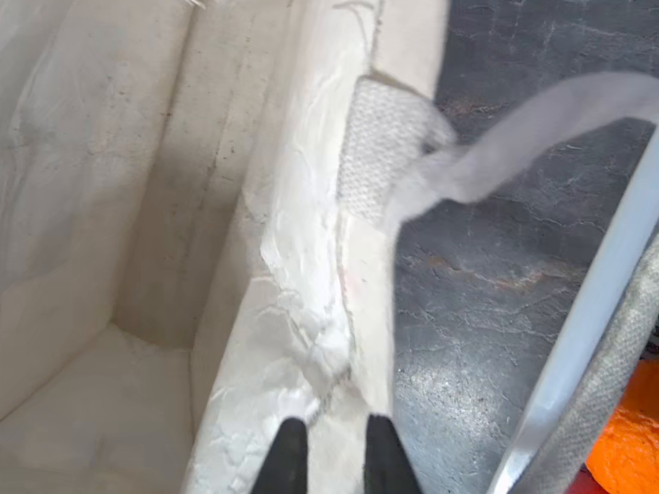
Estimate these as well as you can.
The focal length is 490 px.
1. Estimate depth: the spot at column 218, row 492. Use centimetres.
About 20.4 centimetres.
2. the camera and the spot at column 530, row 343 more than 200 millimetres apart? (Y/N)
Y
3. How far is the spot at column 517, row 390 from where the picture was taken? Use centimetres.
About 33.1 centimetres.
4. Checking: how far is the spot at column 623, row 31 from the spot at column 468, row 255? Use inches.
roughly 6.3 inches
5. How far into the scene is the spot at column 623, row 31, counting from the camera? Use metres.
Maybe 0.273 metres.
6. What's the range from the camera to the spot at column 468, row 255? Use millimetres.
332 millimetres, roughly.
